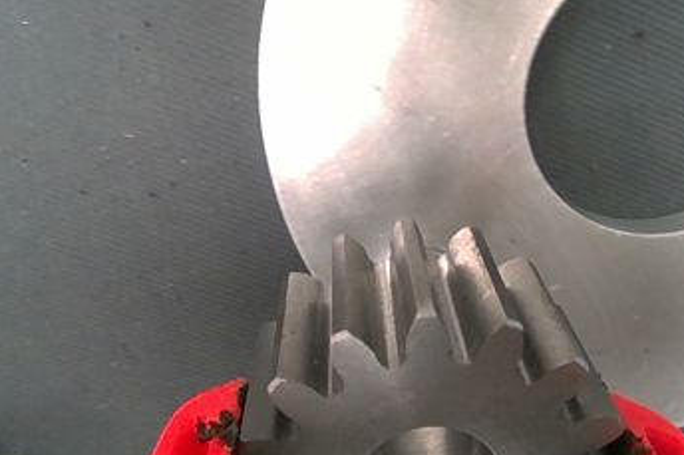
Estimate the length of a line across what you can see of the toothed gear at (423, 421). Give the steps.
Physical span ~ 3.9 cm
Endpoints: (245, 421), (619, 421)
Apparent span = 619 - 245 = 374 px
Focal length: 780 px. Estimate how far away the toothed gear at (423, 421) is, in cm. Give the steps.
Distance from the camera = focal length * physical span / apparent span = 780 * 3.9 / 374 = 8.1 cm
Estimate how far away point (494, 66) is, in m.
0.13
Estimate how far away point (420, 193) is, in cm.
13.5
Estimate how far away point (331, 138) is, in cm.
13.1
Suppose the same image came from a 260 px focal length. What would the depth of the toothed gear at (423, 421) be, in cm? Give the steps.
Distance from the camera = focal length * physical span / apparent span = 260 * 3.9 / 374 = 2.7 cm
